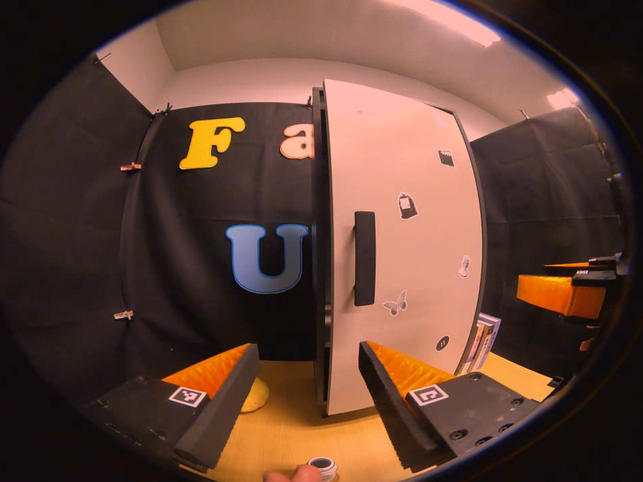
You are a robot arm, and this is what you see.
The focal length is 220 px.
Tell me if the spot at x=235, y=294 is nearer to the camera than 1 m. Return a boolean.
true
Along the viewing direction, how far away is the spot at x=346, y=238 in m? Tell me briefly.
0.306 m from the camera.
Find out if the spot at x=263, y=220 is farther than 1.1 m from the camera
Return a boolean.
false
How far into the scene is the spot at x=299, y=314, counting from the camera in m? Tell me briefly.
About 0.772 m.
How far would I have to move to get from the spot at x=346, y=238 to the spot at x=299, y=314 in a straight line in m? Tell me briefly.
Looks like 0.579 m.
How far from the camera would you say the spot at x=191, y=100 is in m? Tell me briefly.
About 0.736 m from the camera.
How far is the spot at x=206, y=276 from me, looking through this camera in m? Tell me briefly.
I'd say 0.720 m.
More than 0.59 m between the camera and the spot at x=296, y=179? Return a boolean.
true
